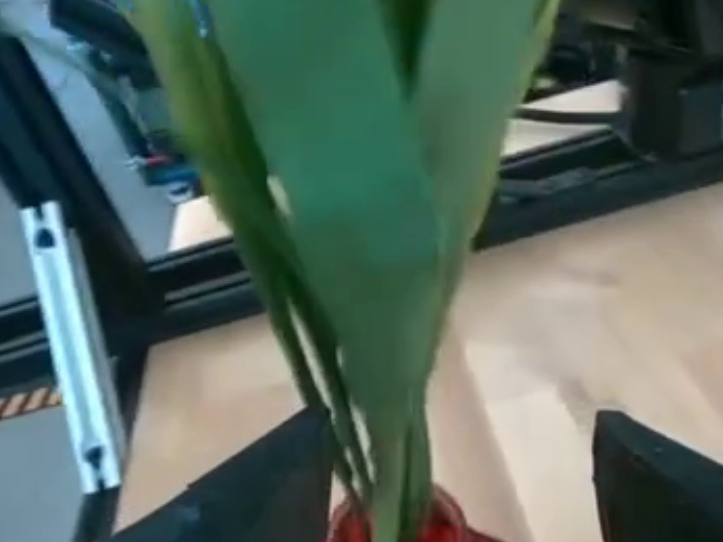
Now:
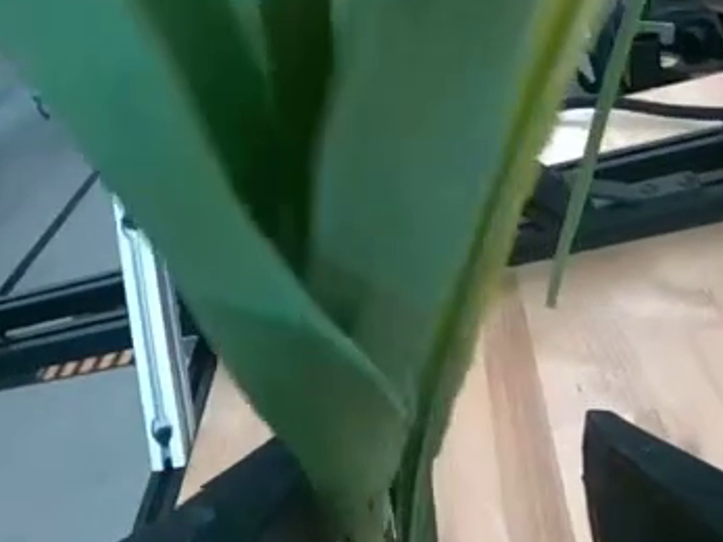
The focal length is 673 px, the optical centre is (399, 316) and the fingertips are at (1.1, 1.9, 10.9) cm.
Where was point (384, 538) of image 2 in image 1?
[399, 445]
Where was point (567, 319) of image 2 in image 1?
[488, 307]
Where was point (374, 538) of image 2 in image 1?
[391, 444]
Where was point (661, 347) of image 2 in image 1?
[575, 323]
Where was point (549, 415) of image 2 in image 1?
[481, 391]
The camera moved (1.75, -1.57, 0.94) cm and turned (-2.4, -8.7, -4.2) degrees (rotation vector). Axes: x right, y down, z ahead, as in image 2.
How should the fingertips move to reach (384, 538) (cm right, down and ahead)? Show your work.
Same point in image 1: (399, 445)
Lens distortion: small
With the camera's turn undone = (399, 445) rotated by (2.4, 8.7, 4.2) degrees = (493, 421)
Disparity in y = 421 - 538 = -117 px
Pixels from centre = 421 - 316 = 105 px
Depth = (focal length * move down - pixels from centre * move ahead) / disparity = (673 * (-1.57) - 105 * 0.94) / (-117) = (-1056.61 - 98.7) / (-117) = -1155.31 / (-117) = 9.9 cm
Right of the camera = (x - centre x) * depth / focal length = (384 - 399) * 9.9 / 673 = -0.2 cm
Down from the camera = (y - centre y) * depth / focal length = (538 - 316) * 9.9 / 673 = 3.3 cm
Offset = (right, down, depth) - fingertips = (-0.2, 3.3, 9.9) - (1.1, 1.9, 10.9) = (-1.3, 1.4, -1.0) cm
Between the fingers? yes
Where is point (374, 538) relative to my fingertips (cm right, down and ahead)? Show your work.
Same point in image 1: (391, 444)
Lens distortion: small
With the camera's turn undone = (391, 444) rotated by (2.4, 8.7, 4.2) degrees = (485, 419)
Disparity in y = 419 - 538 = -119 px
Pixels from centre = 419 - 316 = 103 px
Depth = (focal length * move down - pixels from centre * move ahead) / disparity = (673 * (-1.57) - 103 * 0.94) / (-119) = (-1056.61 - 96.82) / (-119) = -1153.43 / (-119) = 9.7 cm
Right of the camera = (x - centre x) * depth / focal length = (374 - 399) * 9.7 / 673 = -0.4 cm
Down from the camera = (y - centre y) * depth / focal length = (538 - 316) * 9.7 / 673 = 3.2 cm
Offset = (right, down, depth) - fingertips = (-0.4, 3.2, 9.7) - (1.1, 1.9, 10.9) = (-1.5, 1.3, -1.2) cm
Between the fingers? yes
